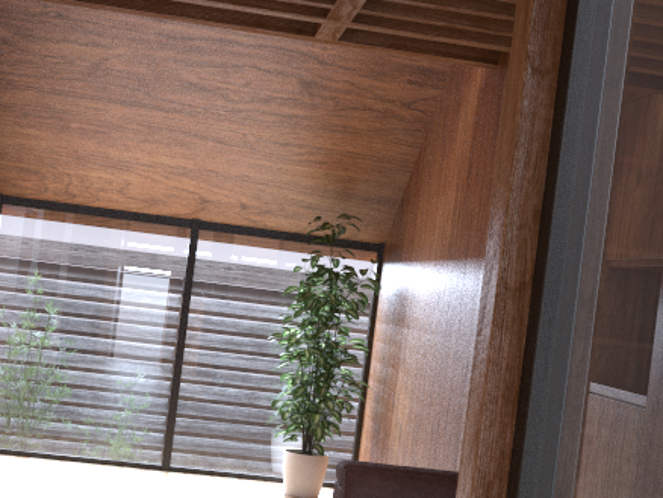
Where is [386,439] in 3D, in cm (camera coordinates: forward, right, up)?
(746, 31, -107)

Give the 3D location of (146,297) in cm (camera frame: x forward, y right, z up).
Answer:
(828, -114, -30)

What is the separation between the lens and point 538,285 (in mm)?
2018

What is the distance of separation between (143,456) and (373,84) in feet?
9.14

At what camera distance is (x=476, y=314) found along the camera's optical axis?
571 cm

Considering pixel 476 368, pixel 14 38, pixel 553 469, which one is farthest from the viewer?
pixel 14 38

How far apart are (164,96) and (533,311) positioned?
5.49 meters

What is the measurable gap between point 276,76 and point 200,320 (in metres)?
1.87

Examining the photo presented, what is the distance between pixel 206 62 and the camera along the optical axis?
7.06 meters

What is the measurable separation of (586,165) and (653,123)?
262 mm

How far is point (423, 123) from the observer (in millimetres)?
7396

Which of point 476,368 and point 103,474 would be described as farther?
point 103,474

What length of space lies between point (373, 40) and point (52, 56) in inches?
80.3

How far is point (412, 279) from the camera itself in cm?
731

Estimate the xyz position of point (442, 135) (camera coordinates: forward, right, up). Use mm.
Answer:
(6978, 578, 588)

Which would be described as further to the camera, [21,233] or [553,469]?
[21,233]

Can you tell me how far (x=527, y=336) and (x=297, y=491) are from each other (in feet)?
19.4

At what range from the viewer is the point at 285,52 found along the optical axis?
22.8 ft

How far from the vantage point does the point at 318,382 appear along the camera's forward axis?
7.77 m

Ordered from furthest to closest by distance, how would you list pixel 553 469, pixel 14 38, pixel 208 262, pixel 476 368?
pixel 208 262
pixel 14 38
pixel 476 368
pixel 553 469

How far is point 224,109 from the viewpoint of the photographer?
290 inches

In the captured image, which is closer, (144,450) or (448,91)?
(448,91)

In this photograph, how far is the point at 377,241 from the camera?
8409 mm
